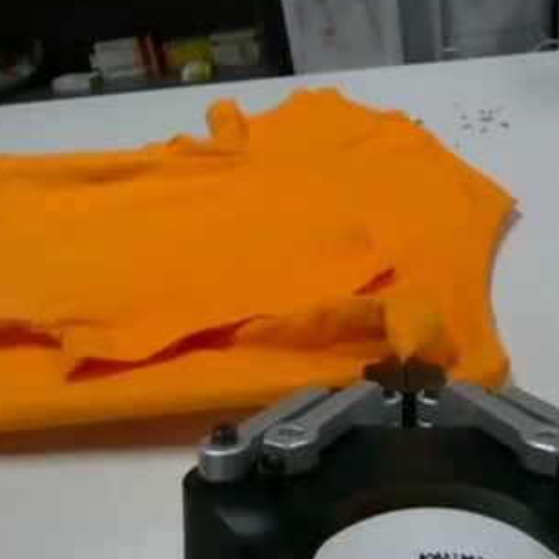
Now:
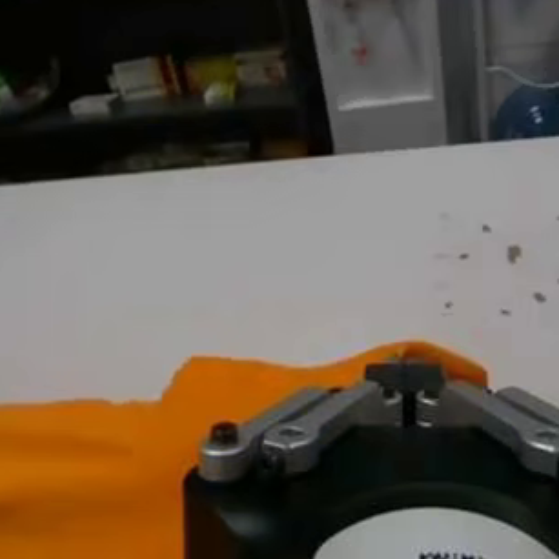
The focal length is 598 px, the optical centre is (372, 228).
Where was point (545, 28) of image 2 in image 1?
[499, 15]
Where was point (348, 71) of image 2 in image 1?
[316, 50]
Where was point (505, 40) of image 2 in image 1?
[463, 27]
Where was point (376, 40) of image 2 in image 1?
[341, 21]
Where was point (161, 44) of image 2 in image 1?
[140, 25]
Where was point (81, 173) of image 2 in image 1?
hidden
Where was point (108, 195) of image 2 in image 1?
[108, 107]
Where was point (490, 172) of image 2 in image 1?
[411, 82]
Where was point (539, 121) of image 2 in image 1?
hidden
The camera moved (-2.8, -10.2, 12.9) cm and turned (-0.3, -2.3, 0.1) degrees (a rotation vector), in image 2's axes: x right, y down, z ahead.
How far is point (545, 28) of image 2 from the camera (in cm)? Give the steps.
Match in image 1: (499, 15)
Lens distortion: small
With the camera's turn undone = (499, 15) rotated by (0.3, 2.3, -0.1) degrees = (524, 9)
Disparity in x = 524 - 545 = -21 px
Pixels from centre = 524 - 372 = 152 px
Depth = (focal length * move right - pixels from centre * move ahead) / disparity = (598 * (-2.8) - 152 * 12.9) / (-21) = (-1674.4 - 1960.8) / (-21) = -3635.2 / (-21) = 173.1 cm
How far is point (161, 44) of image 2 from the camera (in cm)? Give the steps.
Match in image 1: (140, 25)
Lens distortion: small
With the camera's turn undone = (140, 25) rotated by (0.3, 2.3, -0.1) degrees = (166, 25)
Disparity in y = 25 - 44 = -19 px
Pixels from centre = 25 - 228 = -203 px
Depth = (focal length * move down - pixels from centre * move ahead) / disparity = (598 * (-10.2) - (-203) * 12.9) / (-19) = (-6099.6 - (-2618.7)) / (-19) = -3480.9 / (-19) = 183.2 cm
